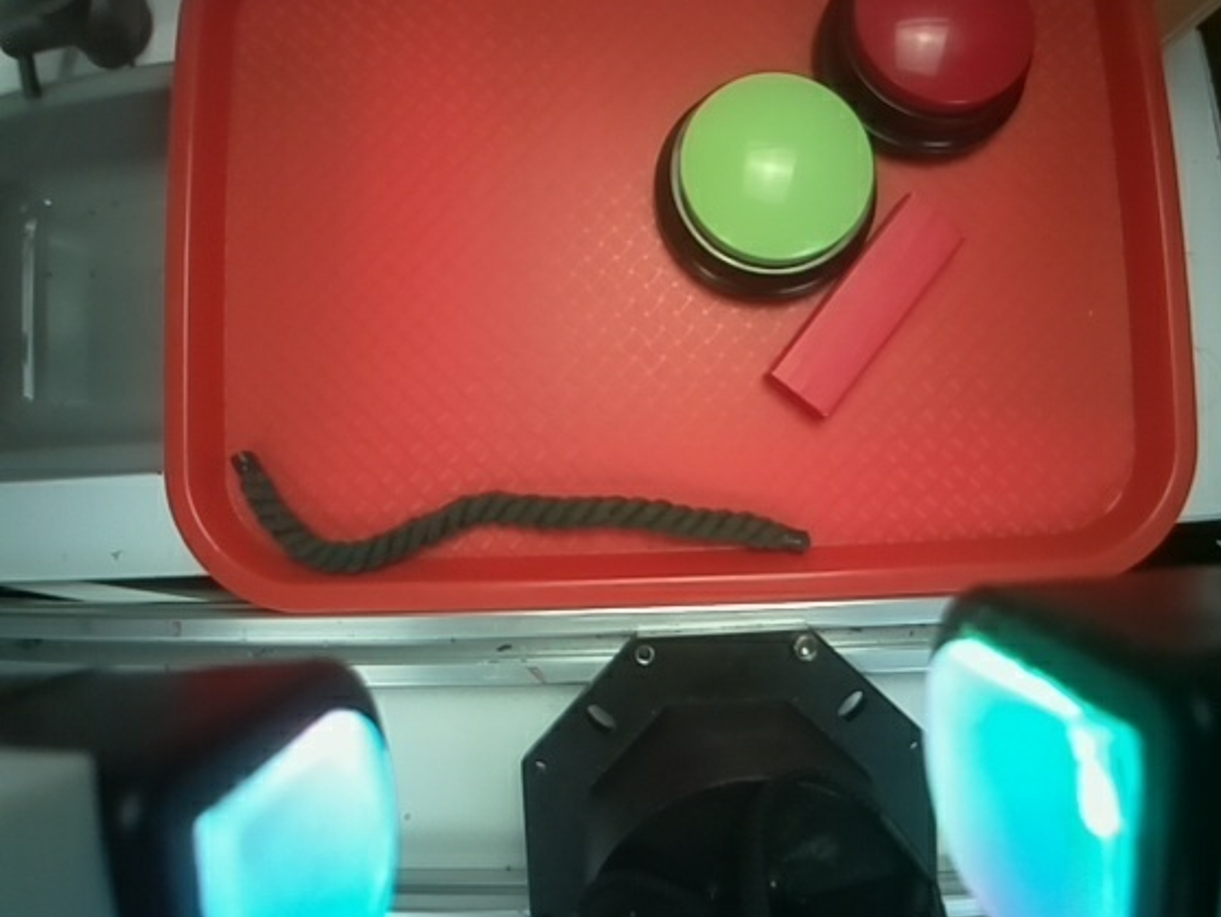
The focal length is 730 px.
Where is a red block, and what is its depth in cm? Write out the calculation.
Location: (867, 305)
Opposite edges: (795, 397), (939, 212)
Size in pixels = sqrt((939 - 795)**2 + (397 - 212)**2) = 234 px
True size ~ 9.7 cm
Depth = focal length * true size / size in pixels = 730 * 9.7 / 234 = 30.3 cm
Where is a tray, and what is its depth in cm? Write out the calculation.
Location: (438, 237)
Opposite edges: (169, 261), (1182, 261)
Size in pixels = 1182 - 169 = 1013 px
True size ~ 42.5 cm
Depth = focal length * true size / size in pixels = 730 * 42.5 / 1013 = 30.6 cm
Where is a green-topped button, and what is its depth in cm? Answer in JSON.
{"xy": [771, 171], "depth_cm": 27.2}
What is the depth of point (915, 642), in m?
0.300
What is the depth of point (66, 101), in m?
0.318
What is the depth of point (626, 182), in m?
0.309
